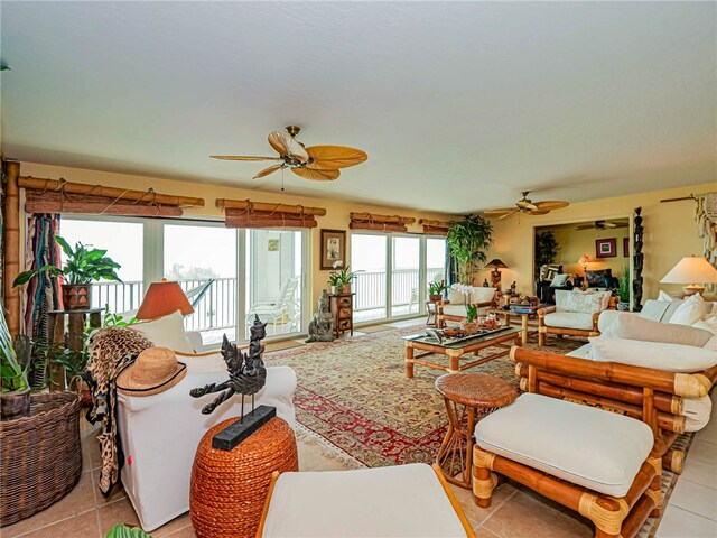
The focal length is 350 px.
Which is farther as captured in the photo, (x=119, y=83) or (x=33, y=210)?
(x=33, y=210)

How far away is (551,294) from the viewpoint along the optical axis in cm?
770

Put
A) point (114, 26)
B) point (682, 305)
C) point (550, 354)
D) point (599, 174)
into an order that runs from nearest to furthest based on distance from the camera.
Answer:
point (114, 26), point (550, 354), point (682, 305), point (599, 174)

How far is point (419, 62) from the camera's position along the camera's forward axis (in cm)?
183

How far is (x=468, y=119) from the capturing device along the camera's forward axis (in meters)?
2.59

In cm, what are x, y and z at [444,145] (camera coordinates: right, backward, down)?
(78, -314, -112)

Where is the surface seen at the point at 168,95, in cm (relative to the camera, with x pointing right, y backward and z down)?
(-121, -220, -110)

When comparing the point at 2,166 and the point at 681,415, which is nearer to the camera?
the point at 681,415

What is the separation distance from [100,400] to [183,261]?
3161 mm

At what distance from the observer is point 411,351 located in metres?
3.63

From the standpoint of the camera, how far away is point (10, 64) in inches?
71.7

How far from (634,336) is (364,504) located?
1.88 metres

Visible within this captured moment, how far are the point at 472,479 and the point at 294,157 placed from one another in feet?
7.53

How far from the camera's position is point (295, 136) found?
9.32 ft

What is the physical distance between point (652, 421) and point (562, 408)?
53 centimetres

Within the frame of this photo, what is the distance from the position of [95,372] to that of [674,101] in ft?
12.7

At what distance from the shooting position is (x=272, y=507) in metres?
1.10

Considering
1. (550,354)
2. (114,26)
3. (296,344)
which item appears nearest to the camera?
(114,26)

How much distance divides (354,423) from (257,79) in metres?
2.39

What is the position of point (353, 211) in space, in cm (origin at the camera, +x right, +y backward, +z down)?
(-9, -622, -104)

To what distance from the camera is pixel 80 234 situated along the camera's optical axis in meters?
3.88

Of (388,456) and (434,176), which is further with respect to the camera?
(434,176)

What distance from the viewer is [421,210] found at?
7.12 meters
